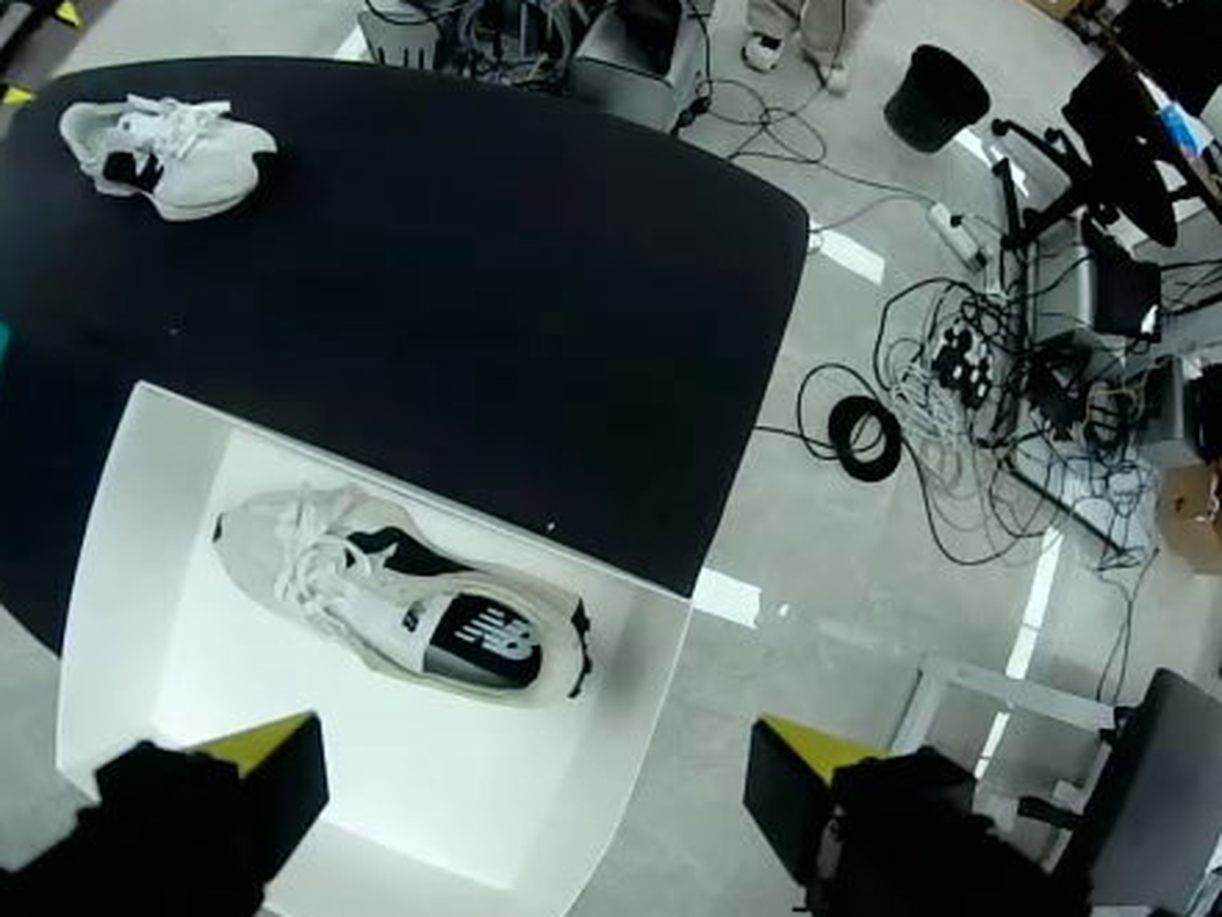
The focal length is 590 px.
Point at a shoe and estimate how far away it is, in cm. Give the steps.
Pixel: (336, 561)
Opposite edges: (369, 664), (428, 545)
Apparent span = √((428 - 369)² + (664 - 545)²) = 133 px
Physical span ≈ 8.9 cm
Distance from the camera = focal length · physical span / apparent span = 590 · 8.9 / 133 = 39.5 cm
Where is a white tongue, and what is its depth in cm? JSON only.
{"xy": [397, 630], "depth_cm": 34.7}
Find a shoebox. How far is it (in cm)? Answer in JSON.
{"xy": [466, 826], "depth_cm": 44.2}
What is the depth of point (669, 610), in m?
0.320
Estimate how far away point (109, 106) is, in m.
0.363
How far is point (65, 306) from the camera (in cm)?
46.9
